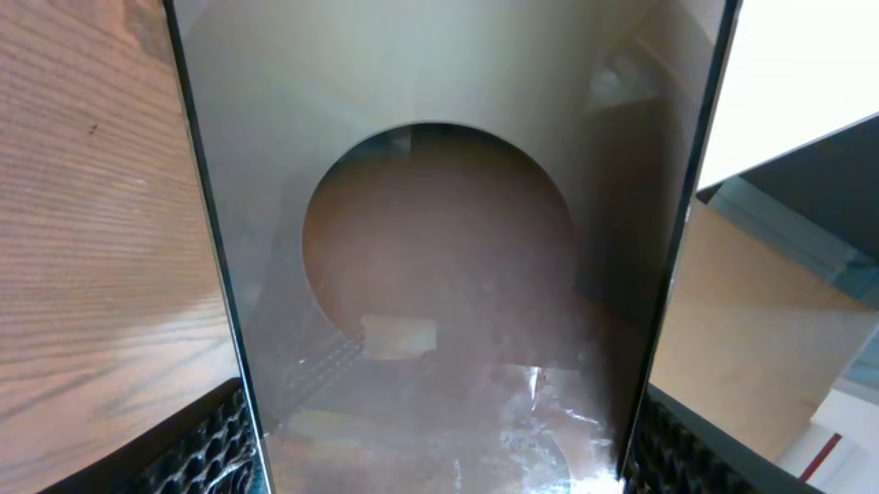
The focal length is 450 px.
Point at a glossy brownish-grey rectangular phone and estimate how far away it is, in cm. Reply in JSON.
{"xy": [449, 143], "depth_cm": 7.0}
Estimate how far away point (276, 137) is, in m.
0.071
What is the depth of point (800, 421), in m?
0.817
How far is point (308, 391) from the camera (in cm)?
8.8
